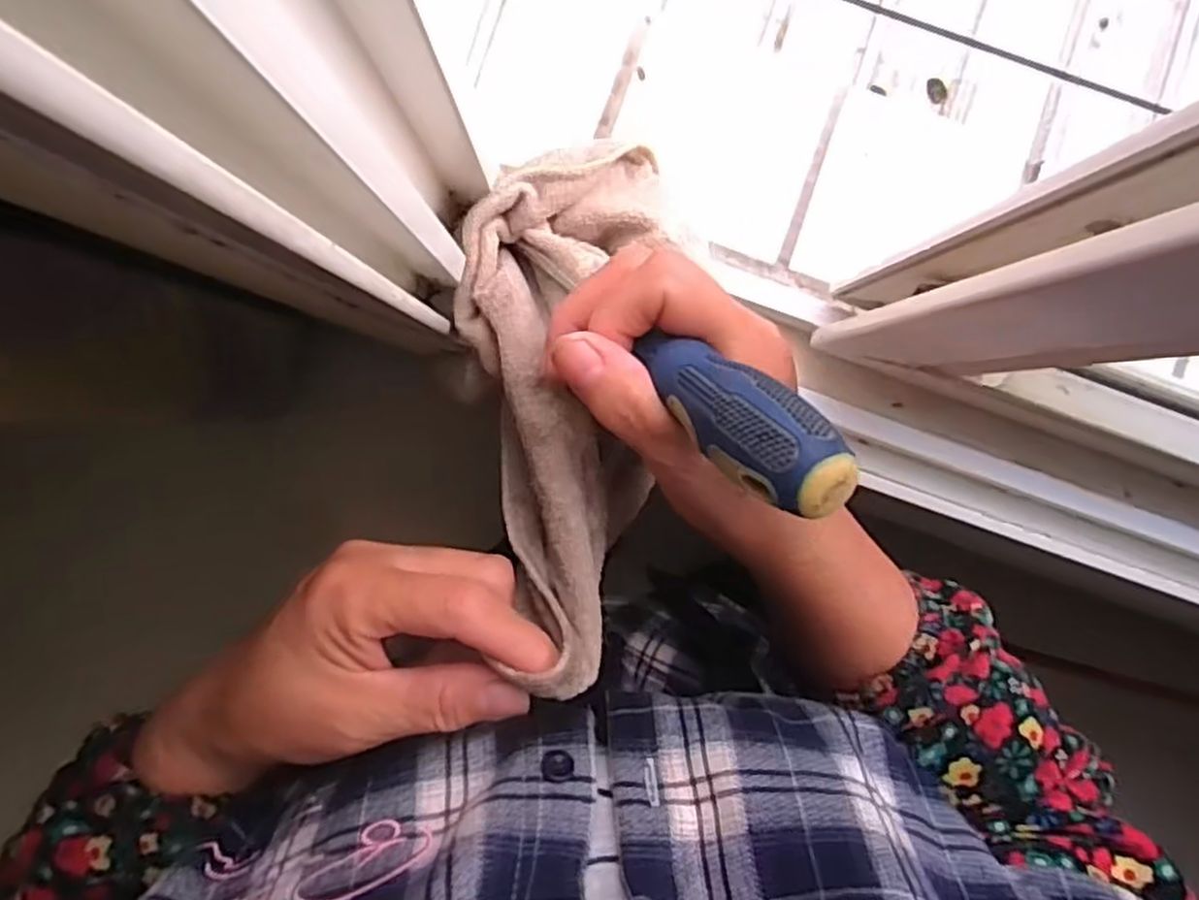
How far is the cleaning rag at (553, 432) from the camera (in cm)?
31.7
